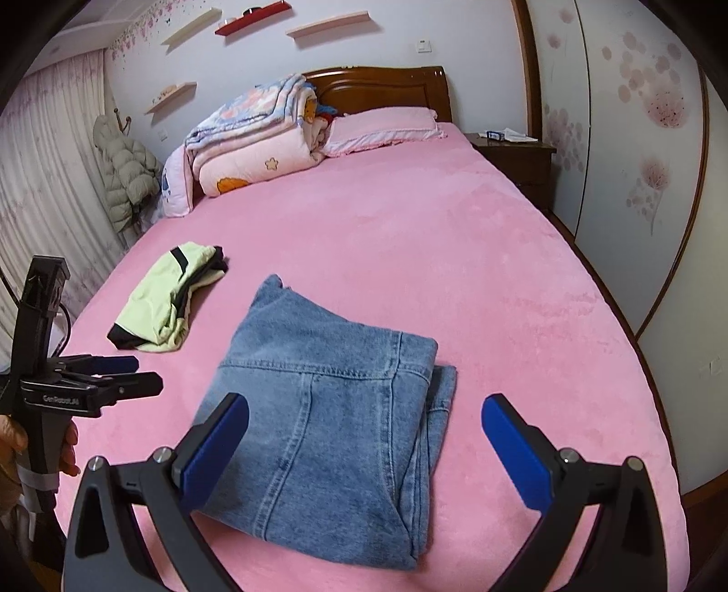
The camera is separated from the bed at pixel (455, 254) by 18 in.
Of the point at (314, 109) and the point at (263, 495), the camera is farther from the point at (314, 109).
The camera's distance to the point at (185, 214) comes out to 45 in.
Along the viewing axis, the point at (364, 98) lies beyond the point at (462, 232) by 30 in.
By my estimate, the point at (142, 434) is 12 in from the camera.
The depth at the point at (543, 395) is 10 in.
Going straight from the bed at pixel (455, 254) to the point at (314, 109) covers 50 in.
